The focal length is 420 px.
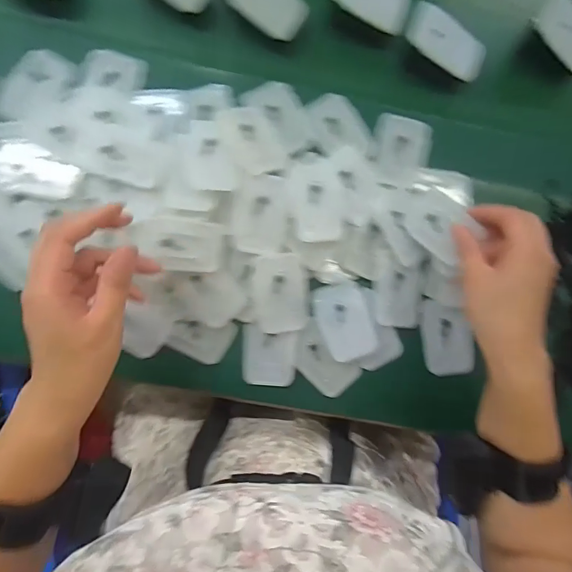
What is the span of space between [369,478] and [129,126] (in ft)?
1.228

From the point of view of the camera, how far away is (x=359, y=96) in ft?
1.482

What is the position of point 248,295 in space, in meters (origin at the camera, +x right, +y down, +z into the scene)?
(-0.032, 0.009, 0.375)

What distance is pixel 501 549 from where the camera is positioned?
322 mm

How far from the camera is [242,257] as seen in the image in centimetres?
37.3

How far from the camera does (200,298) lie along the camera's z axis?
1.247ft

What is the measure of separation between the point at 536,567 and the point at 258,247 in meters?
0.339

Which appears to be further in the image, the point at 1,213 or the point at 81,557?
the point at 1,213

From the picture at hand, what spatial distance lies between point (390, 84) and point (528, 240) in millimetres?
243

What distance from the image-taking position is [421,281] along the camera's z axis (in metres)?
0.384

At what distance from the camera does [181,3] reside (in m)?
0.381

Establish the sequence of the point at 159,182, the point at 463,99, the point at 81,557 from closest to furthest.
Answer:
1. the point at 81,557
2. the point at 159,182
3. the point at 463,99

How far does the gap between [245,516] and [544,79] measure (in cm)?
48.6

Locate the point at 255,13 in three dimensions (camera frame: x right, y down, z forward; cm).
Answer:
(-2.5, -23.8, 37.4)

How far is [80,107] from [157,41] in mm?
109

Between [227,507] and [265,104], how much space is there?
331 mm

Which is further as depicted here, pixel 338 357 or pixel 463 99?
pixel 463 99

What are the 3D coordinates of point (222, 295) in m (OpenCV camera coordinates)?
(-0.056, 0.008, 0.377)

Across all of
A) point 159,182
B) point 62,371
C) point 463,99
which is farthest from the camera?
point 463,99

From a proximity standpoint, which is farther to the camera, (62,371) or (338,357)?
(338,357)

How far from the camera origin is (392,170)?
384 millimetres

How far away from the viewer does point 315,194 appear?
0.369 meters

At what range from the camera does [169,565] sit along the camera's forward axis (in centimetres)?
20.5
